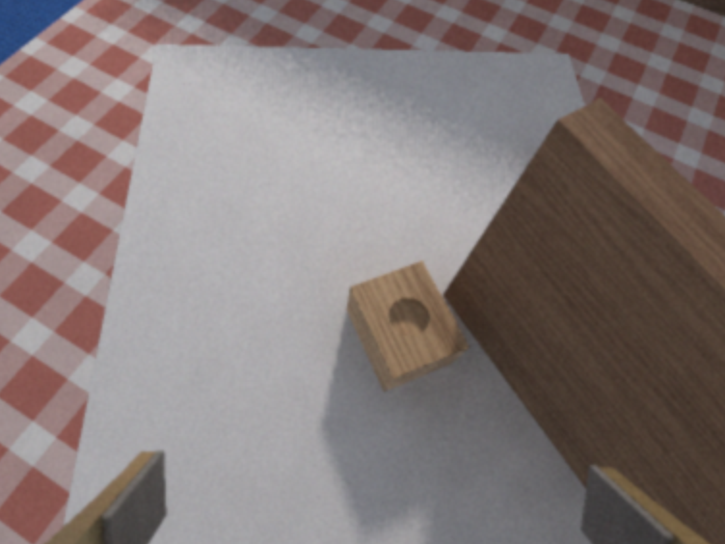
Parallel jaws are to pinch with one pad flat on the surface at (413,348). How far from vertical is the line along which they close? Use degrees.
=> 0
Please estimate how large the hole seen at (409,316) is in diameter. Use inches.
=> 1.0
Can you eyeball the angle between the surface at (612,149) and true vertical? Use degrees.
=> 90
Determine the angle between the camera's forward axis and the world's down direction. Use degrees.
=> 27
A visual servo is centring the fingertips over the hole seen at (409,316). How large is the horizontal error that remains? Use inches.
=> 4.2
